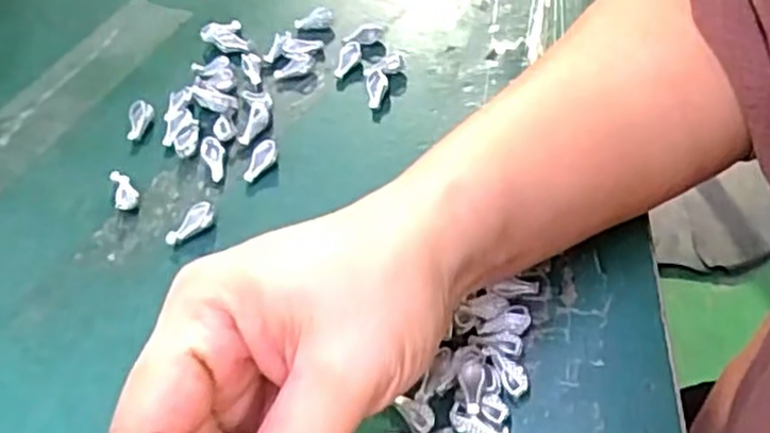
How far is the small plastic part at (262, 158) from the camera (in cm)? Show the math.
Opposite edges: (270, 138), (252, 183)
Physical size ≈ 2.2 cm
Apparent size = √((270 − 252)² + (183 − 138)²) = 48 px
Focal length ≈ 750 px
Depth = focal length × physical size / apparent size = 750 × 2.2 / 48 = 34.4 cm
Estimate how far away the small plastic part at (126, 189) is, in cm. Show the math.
Opposite edges: (119, 172), (126, 212)
Physical size ≈ 1.9 cm
Apparent size = √((126 − 119)² + (212 − 172)²) = 41 px
Depth = focal length × physical size / apparent size = 750 × 1.9 / 41 = 34.8 cm
